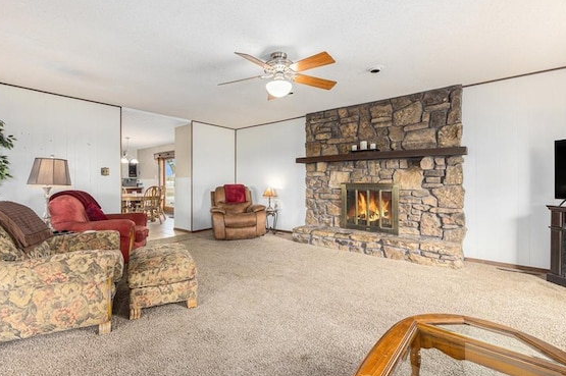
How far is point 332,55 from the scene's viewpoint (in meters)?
2.93

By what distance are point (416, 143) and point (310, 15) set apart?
2.88 metres

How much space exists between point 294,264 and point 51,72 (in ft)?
12.7

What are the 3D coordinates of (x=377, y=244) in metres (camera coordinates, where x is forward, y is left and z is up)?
(4.26, -1.41, -0.84)

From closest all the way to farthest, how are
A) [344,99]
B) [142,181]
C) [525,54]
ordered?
[525,54] → [344,99] → [142,181]

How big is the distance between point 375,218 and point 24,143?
540cm

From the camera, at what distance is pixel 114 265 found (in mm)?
1878

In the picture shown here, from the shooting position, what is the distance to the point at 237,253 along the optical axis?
13.8 ft

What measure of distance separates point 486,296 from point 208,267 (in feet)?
9.79

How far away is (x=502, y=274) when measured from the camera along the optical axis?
347 cm

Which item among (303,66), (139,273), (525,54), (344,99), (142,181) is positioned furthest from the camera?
(142,181)

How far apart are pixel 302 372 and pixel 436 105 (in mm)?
3981

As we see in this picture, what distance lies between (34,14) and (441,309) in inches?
164

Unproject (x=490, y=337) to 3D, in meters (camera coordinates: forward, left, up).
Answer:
(1.41, -0.99, -0.72)

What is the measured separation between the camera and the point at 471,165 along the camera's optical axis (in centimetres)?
400

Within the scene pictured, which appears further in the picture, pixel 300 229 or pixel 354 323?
pixel 300 229

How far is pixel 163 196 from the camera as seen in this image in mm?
8876

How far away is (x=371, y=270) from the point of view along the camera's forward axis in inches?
139

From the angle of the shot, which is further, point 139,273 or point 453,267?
point 453,267

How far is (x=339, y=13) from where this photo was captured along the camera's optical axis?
2171mm

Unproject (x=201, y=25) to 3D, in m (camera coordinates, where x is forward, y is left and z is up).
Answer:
(2.28, 0.70, 1.39)

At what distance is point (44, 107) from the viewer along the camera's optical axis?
12.4 ft

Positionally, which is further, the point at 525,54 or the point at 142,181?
the point at 142,181
